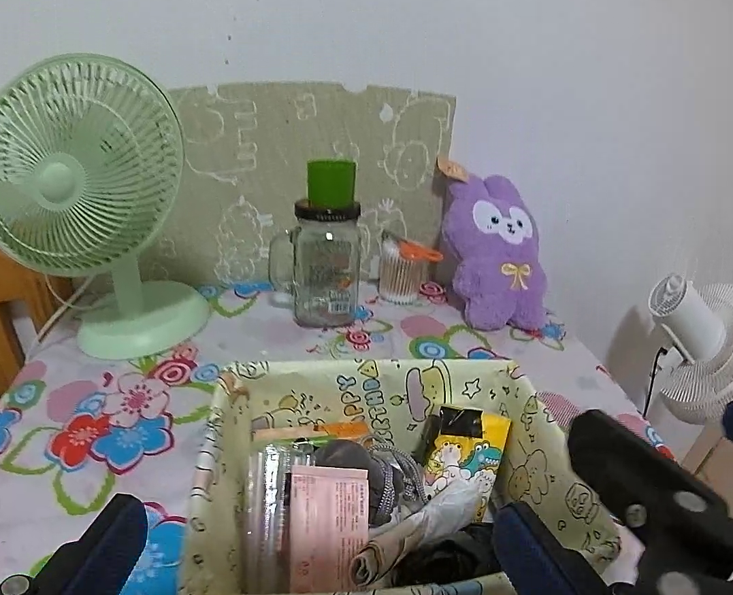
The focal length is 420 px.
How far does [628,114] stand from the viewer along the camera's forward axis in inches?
22.58

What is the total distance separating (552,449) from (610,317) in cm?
67.2

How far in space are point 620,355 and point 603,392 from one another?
1.615ft

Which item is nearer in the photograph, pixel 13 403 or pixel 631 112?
pixel 13 403

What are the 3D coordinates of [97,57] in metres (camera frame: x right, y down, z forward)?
(-0.202, -0.210, 0.247)

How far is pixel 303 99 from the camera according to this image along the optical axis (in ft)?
1.64

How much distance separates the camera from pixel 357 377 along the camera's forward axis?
25.2 centimetres

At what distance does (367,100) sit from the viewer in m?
0.52

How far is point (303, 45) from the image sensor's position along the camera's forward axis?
0.47 m

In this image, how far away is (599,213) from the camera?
0.65 metres

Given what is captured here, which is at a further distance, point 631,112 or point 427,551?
point 631,112

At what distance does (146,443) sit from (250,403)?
0.13 m

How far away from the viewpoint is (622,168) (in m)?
0.62

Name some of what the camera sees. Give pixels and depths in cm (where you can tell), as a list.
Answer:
- green desk fan (75, 176): 27.1 cm
- pink packet (327, 530): 17.8 cm
- yellow tissue pack (470, 448): 24.3 cm
- white fan (715, 346)
- cotton-swab tub (402, 271): 53.5 cm
- black cloth (450, 557): 15.7 cm

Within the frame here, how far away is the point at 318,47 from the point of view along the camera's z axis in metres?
0.47

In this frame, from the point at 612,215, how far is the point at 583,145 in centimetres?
14.4

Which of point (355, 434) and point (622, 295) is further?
point (622, 295)

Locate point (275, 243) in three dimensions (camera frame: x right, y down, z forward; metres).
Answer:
(-0.122, -0.077, 0.567)
